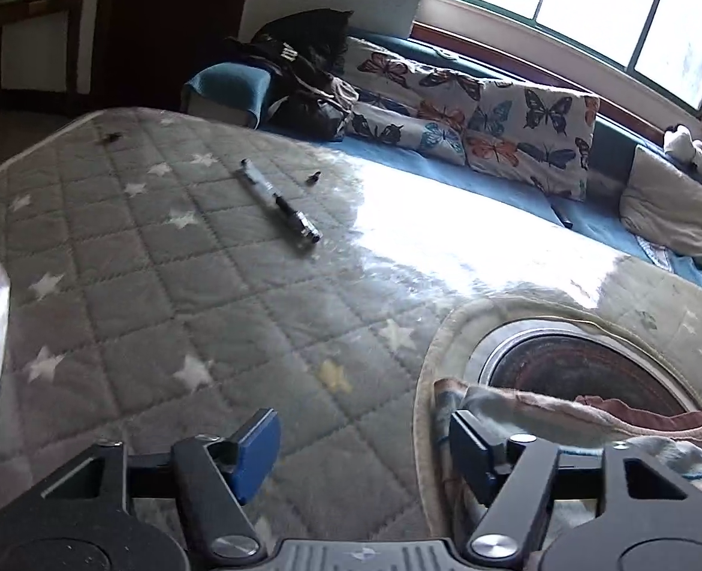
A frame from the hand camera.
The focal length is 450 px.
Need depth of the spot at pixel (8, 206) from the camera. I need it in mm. ~286 millimeters
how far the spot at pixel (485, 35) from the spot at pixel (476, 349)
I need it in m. ~2.44 meters
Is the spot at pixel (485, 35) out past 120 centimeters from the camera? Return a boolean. True
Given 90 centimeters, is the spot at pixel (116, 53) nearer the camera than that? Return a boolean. False
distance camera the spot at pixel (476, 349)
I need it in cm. ~29 centimeters
